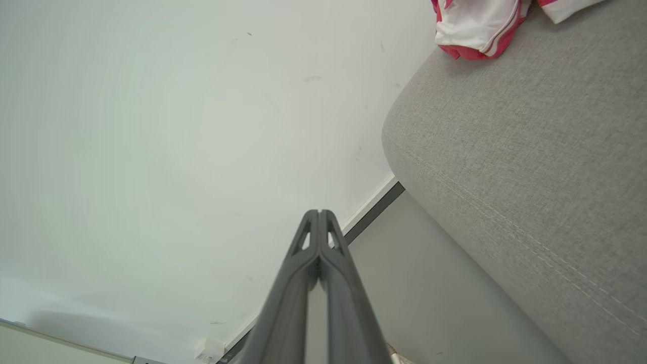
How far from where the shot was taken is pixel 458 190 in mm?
248

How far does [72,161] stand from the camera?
0.60 meters

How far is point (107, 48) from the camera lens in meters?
0.50

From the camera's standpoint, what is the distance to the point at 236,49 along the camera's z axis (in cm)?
54.1

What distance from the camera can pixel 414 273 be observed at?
62.0cm

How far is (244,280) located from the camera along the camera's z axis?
857 millimetres

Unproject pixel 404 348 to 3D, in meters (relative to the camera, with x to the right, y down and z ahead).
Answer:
(0.182, 0.326, 0.538)

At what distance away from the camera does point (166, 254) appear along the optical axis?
76.2 cm

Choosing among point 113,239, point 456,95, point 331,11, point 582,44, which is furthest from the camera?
point 113,239

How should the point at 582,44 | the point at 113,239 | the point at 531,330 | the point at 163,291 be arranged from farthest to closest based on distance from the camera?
the point at 163,291 > the point at 113,239 > the point at 531,330 > the point at 582,44

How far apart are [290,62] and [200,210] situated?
0.47 m

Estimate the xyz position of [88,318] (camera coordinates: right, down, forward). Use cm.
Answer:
(-83.9, 42.0, 84.1)

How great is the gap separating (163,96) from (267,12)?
30.3cm

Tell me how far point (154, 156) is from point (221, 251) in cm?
33.6

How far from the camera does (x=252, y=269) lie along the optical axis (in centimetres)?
83.8

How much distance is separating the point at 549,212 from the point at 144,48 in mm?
728

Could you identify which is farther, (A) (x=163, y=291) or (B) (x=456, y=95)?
(A) (x=163, y=291)

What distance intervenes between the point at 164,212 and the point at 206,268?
230 mm

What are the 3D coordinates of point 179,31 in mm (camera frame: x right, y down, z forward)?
(-304, -363, 510)

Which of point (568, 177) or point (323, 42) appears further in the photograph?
point (323, 42)

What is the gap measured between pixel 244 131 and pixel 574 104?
0.61 meters

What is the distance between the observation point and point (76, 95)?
533 mm
